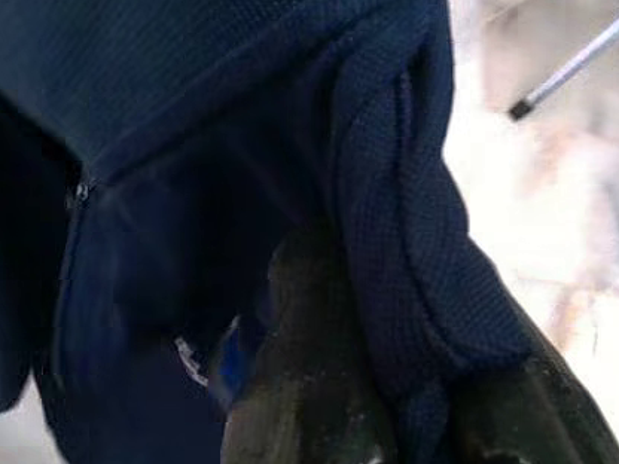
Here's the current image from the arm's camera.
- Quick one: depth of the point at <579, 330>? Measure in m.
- 0.839 meters.
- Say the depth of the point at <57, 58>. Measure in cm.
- 10.1 centimeters.
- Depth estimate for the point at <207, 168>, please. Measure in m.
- 0.100 meters.
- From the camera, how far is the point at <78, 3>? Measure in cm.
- 9.2 centimeters.
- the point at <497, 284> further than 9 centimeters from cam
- No.
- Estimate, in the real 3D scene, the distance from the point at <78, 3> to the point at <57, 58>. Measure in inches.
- 0.5 inches.
